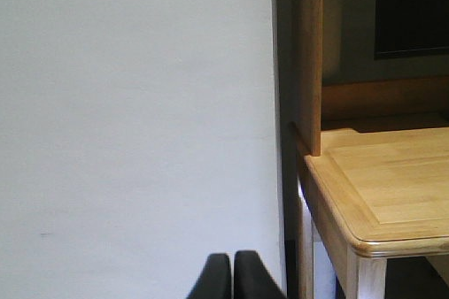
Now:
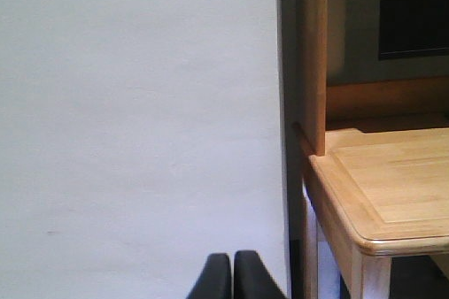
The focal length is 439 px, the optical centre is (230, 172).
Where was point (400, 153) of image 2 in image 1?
[396, 153]
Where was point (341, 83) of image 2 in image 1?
[337, 83]
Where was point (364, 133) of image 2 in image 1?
[359, 132]
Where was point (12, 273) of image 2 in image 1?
[5, 275]
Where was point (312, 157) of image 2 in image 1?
[307, 158]
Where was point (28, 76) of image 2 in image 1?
[21, 76]
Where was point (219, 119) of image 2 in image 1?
[214, 119]
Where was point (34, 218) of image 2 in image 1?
[28, 220]
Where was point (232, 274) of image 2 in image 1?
on the gripper
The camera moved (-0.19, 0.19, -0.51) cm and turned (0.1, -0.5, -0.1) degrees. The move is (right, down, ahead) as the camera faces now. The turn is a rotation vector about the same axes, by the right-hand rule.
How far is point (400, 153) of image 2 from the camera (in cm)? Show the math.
Same point in image 1: (396, 153)
Lens distortion: small
Without the rotation = (396, 153) rotated by (-0.1, 0.5, 0.1) degrees = (400, 154)
Disparity in y = 154 − 153 = 1 px, too small to triangulate
Depth ≈ 78.0 cm
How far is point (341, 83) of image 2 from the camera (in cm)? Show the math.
Same point in image 1: (337, 83)
Lens distortion: small
Without the rotation = (337, 83) rotated by (-0.1, 0.5, 0.1) degrees = (341, 84)
Disparity in y = 84 − 83 = 1 px, too small to triangulate
Depth ≈ 100.3 cm
